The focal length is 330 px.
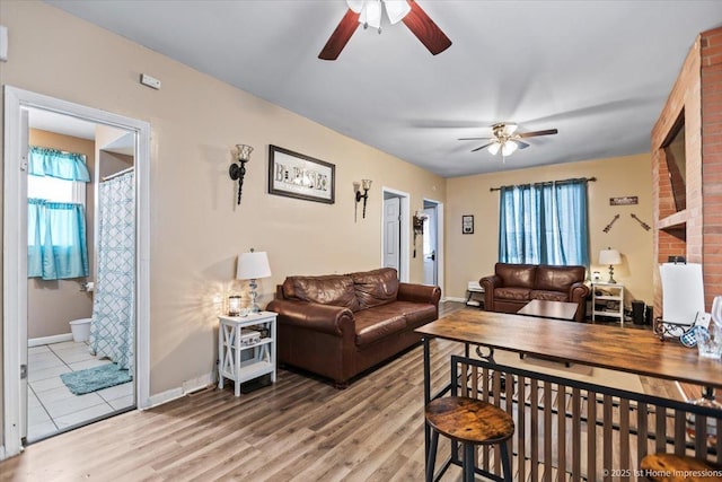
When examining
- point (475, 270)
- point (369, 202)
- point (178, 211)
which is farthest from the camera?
point (475, 270)

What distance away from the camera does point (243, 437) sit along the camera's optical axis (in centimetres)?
209

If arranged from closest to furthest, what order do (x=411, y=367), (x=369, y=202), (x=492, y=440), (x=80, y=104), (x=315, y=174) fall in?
(x=492, y=440), (x=80, y=104), (x=411, y=367), (x=315, y=174), (x=369, y=202)

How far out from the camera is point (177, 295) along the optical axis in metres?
2.65

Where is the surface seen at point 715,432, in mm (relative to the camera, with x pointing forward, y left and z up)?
(1236, -1342, -725)

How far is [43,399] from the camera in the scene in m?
2.55

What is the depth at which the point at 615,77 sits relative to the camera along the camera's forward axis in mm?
2836

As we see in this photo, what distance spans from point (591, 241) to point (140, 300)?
258 inches

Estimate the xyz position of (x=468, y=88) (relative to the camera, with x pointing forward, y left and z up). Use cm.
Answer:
(307, -101, 143)

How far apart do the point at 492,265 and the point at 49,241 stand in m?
7.03

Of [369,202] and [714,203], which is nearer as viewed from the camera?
[714,203]

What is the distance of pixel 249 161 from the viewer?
3230mm

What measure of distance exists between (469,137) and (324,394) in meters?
3.66

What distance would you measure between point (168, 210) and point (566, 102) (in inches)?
153

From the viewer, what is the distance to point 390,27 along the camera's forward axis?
2.22 metres

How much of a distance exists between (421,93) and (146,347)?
3.21 m

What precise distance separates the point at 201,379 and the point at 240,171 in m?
1.87

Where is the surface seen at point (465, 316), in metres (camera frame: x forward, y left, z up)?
(2.08, -0.66, -0.48)

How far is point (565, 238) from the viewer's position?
5.84m

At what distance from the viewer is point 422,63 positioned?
265 centimetres

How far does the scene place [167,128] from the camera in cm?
260

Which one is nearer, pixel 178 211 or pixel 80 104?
pixel 80 104

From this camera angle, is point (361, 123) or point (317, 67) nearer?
point (317, 67)
